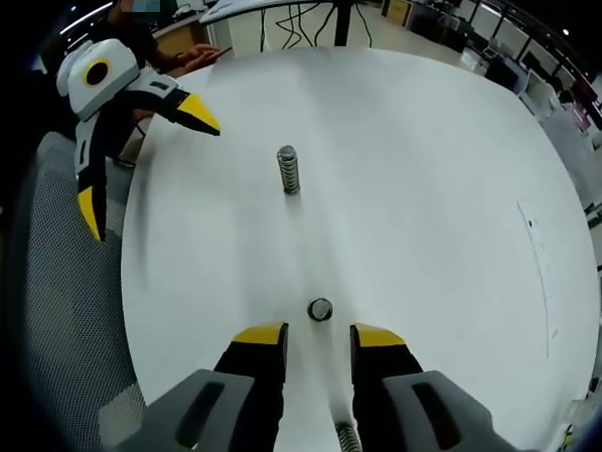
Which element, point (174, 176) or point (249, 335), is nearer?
point (249, 335)

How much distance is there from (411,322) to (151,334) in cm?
25.8

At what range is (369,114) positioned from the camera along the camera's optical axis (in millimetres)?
255

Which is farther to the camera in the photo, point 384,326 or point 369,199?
point 369,199

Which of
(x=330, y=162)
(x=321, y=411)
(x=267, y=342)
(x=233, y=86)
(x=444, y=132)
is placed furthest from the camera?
(x=233, y=86)

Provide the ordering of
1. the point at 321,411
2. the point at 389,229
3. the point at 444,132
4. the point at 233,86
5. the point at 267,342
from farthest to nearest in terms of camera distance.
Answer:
the point at 233,86
the point at 444,132
the point at 389,229
the point at 321,411
the point at 267,342

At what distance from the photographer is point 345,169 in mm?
219

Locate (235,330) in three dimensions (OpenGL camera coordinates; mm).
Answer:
(-59, -91, -164)

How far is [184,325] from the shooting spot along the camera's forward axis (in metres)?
0.16

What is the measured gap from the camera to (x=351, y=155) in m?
0.23

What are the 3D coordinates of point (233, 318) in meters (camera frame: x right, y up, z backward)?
(-0.061, -0.080, -0.168)

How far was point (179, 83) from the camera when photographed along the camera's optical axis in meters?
0.32

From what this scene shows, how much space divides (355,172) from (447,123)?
21.3 centimetres

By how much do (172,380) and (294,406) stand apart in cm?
12.4

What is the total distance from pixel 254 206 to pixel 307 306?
10.7 cm

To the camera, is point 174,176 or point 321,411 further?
point 174,176

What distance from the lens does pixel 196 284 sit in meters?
0.18

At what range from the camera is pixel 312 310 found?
0.17 m

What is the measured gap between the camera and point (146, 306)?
170 mm

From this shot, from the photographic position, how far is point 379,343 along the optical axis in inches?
3.04

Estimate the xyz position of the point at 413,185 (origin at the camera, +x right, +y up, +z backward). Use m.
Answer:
(0.124, 0.046, -0.211)

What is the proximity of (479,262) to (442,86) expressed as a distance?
15.01 inches

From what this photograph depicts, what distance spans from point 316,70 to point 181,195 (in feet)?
0.98
